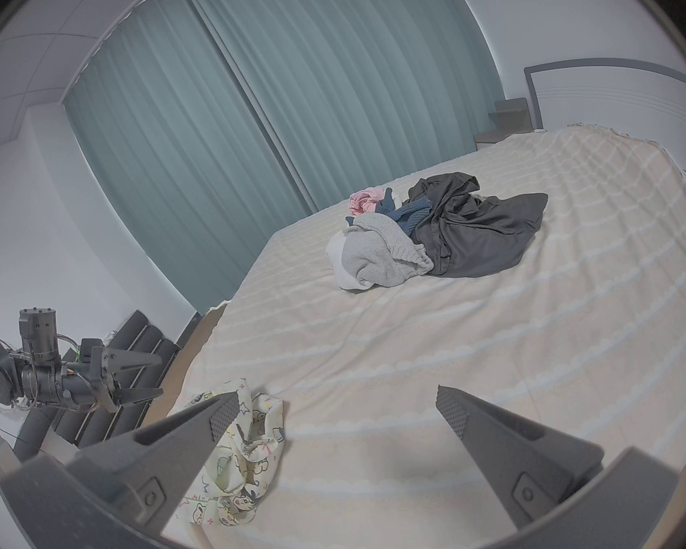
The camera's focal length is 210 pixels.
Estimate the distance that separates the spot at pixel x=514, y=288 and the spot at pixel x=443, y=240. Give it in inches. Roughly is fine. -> Around 7 in.
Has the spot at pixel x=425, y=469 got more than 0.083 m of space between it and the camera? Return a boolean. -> True
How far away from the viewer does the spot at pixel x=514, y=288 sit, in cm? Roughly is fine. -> Around 29 cm.
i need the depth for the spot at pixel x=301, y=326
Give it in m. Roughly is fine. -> Around 0.45 m.
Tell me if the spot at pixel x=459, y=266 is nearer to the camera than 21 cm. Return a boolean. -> False
